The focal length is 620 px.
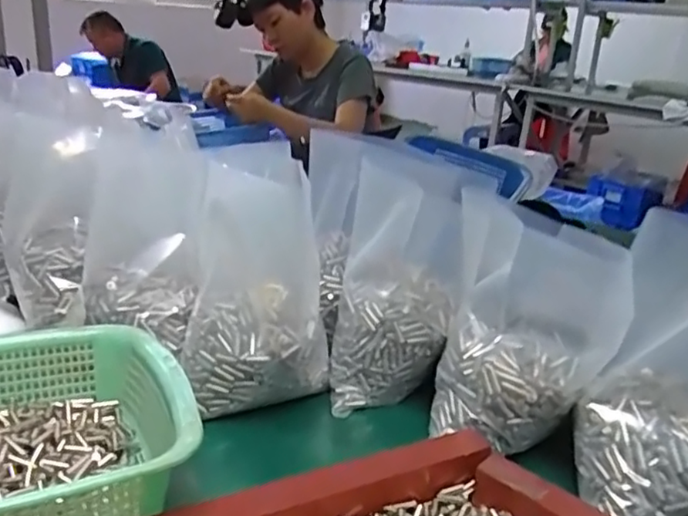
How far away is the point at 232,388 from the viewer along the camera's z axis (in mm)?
527

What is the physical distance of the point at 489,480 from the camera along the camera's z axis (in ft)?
1.465

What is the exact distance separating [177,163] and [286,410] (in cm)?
26.2

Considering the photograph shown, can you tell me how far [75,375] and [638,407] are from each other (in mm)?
452

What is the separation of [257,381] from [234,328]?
0.049 meters

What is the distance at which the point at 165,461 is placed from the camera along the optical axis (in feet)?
1.191

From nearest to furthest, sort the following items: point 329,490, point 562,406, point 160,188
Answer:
point 329,490 < point 562,406 < point 160,188

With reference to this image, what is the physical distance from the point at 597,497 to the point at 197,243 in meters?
0.407

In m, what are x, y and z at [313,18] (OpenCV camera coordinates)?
(-0.076, -0.602, 1.538)

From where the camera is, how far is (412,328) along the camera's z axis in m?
0.548

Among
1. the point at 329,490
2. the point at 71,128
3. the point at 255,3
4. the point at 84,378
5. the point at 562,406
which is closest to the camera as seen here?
the point at 329,490

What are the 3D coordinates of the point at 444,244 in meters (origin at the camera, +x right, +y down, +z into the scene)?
(0.097, -0.013, 0.594)

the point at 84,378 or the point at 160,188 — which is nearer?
the point at 84,378

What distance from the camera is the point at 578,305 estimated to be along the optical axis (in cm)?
48.1

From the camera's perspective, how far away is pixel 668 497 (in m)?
0.424

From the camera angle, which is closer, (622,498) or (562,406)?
(622,498)

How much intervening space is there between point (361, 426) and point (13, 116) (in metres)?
0.557

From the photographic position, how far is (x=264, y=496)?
0.403m

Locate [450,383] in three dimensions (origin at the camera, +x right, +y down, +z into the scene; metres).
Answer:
(0.090, 0.106, 0.522)

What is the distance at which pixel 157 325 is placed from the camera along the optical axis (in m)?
0.564

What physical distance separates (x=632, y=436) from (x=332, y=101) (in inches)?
50.19

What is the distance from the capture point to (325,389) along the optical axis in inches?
23.21

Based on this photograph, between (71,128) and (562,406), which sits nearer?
(562,406)
